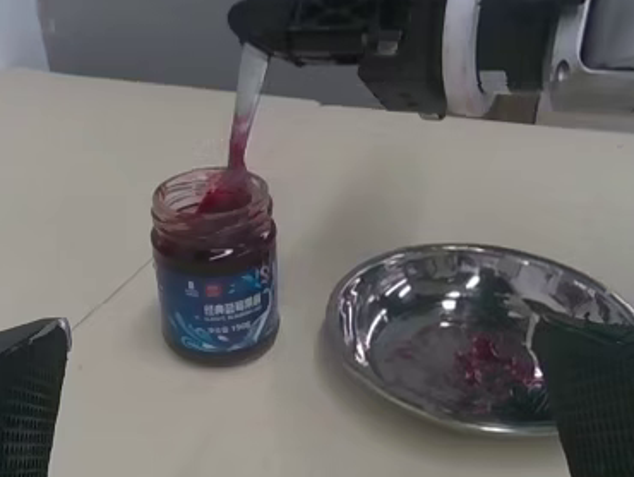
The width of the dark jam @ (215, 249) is 5.2 cm.
